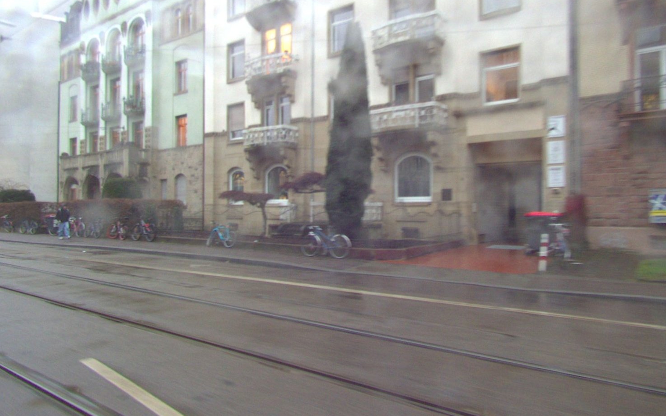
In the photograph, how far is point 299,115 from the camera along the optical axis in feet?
73.1

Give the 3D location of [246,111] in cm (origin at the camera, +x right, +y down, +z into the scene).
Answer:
(-483, -527, 2511)

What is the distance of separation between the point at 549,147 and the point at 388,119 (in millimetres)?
6456

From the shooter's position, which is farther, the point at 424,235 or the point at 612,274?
the point at 424,235

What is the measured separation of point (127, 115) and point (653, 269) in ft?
99.5

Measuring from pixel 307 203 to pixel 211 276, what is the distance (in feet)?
38.2

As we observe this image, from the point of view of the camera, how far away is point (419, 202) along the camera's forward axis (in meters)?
18.7

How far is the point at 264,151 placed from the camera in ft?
73.1

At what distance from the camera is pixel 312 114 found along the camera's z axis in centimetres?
2218

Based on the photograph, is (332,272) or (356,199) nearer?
(332,272)

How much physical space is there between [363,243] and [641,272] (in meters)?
7.72

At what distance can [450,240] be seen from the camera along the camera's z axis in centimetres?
1749

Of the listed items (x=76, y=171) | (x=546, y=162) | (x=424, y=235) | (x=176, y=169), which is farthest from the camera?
(x=76, y=171)

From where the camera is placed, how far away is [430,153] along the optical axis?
18.1m

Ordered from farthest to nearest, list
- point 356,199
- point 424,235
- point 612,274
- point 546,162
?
point 424,235
point 546,162
point 356,199
point 612,274

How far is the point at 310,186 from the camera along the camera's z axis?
57.0 feet

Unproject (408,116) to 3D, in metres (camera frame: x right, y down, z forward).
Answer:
(3.18, -3.76, 18.89)

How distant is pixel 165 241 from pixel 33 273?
8.02m

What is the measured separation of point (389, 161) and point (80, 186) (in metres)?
24.2

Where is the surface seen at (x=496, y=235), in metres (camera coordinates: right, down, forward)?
(7.35, 1.18, 20.24)

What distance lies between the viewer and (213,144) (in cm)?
2636

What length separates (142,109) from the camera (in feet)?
98.3

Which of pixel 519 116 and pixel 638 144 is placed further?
pixel 519 116
